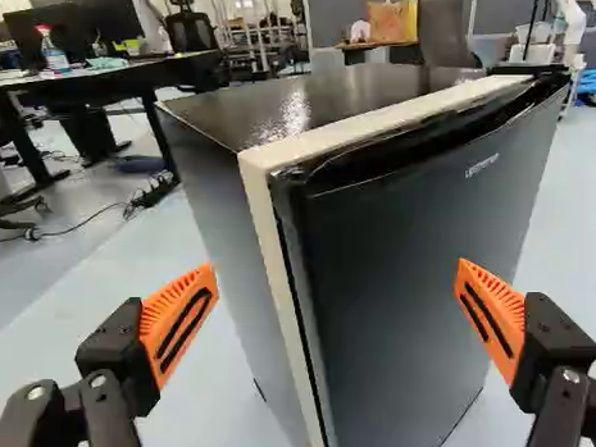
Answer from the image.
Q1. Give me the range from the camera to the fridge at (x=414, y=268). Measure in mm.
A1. 313

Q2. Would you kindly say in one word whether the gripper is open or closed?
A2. Open

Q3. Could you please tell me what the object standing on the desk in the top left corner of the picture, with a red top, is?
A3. It is a spray bottle.

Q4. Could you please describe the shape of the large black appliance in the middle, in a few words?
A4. Boxy, like a rectangular block

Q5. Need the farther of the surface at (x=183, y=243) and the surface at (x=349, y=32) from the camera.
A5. surface at (x=349, y=32)

